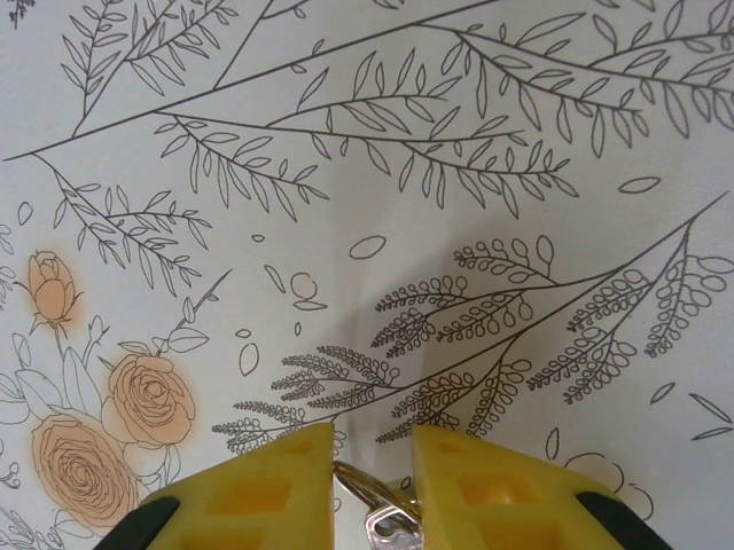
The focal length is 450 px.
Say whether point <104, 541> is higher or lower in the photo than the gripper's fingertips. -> Lower
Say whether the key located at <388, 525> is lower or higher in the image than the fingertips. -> Lower
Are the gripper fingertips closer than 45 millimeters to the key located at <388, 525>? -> Yes
